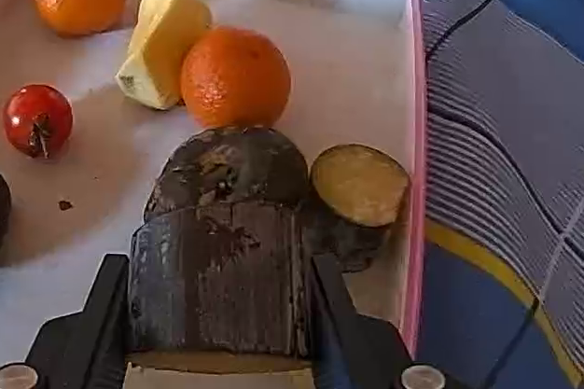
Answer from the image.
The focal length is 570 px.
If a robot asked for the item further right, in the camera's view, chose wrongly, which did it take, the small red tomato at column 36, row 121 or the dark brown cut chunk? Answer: the small red tomato
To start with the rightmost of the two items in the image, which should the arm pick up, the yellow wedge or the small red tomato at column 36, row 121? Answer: the yellow wedge
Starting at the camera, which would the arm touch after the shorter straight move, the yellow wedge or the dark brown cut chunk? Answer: the dark brown cut chunk
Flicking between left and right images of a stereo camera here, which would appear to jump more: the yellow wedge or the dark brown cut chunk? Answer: the dark brown cut chunk
